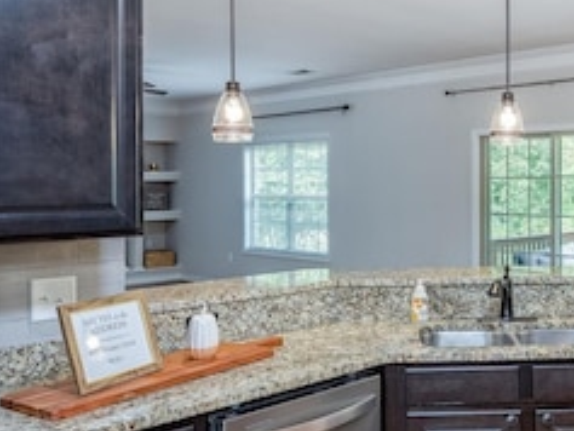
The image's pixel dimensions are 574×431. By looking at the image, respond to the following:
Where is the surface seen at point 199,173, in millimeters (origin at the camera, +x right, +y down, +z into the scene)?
(-1000, -486, 10877)

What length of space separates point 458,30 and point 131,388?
4645 mm

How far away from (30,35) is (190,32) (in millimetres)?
4633

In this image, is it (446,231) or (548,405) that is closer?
(548,405)

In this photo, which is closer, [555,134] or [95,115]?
[95,115]

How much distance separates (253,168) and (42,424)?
8120mm

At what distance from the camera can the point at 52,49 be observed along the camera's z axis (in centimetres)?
229

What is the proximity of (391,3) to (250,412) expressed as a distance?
375 centimetres

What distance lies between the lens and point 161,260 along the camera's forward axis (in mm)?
11149

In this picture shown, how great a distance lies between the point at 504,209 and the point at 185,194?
498cm

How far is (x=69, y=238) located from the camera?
2278 mm

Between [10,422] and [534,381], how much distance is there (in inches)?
62.0

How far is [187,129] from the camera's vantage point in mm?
11073

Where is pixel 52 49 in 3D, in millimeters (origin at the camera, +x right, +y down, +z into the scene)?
(-554, -395, 2290)

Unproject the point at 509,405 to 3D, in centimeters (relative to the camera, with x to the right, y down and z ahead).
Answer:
(73, 63, 272)

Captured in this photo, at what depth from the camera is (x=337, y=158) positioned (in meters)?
8.84

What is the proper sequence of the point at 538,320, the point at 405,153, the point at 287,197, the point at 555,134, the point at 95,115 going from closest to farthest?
1. the point at 95,115
2. the point at 538,320
3. the point at 555,134
4. the point at 405,153
5. the point at 287,197

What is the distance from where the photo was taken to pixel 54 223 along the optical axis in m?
2.27

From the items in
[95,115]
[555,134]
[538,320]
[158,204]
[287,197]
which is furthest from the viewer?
[158,204]

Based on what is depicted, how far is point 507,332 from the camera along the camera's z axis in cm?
321

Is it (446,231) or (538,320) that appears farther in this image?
(446,231)

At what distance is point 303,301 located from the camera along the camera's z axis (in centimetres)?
328

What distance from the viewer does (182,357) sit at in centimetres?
267
